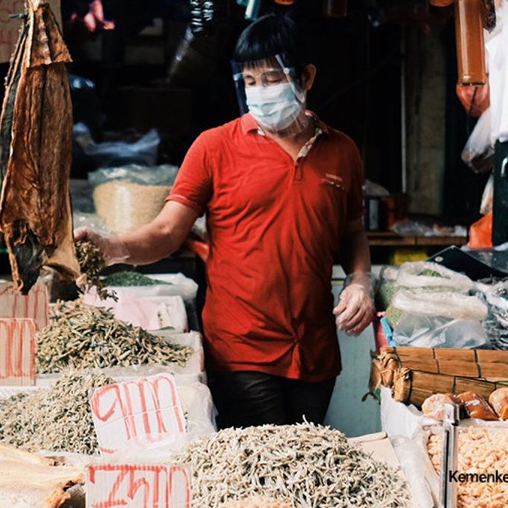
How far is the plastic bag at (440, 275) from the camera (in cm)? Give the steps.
Edge pixels: (396, 276), (474, 282)
True span ≈ 28.8 cm
Span in the image = √((474 - 396)² + (282 - 276)²) = 78 px
Focal length ≈ 890 px
Distance = focal length · true span / span in the image = 890 · 28.8 / 78 = 328.6 cm
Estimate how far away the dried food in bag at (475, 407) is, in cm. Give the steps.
Edge pixels: (456, 395), (498, 419)
True span ≈ 13.1 cm
Span in the image = √((498 - 456)² + (419 - 395)²) = 48 px
Distance = focal length · true span / span in the image = 890 · 13.1 / 48 = 242.9 cm
